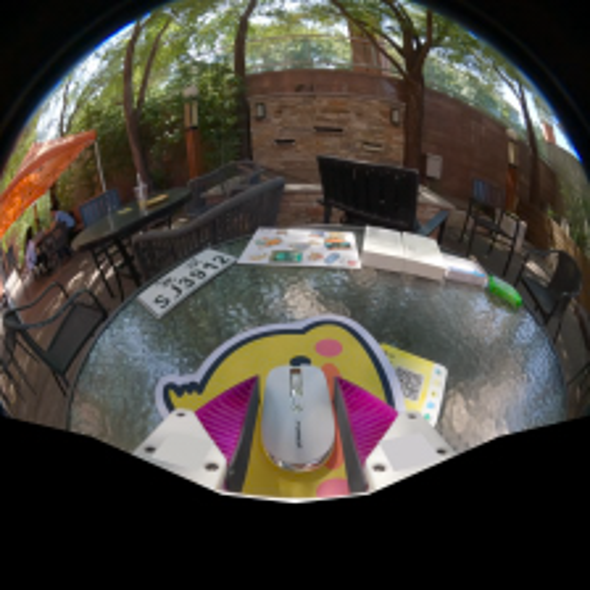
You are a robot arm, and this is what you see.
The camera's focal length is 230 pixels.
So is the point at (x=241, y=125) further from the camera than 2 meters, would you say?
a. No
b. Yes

b. Yes

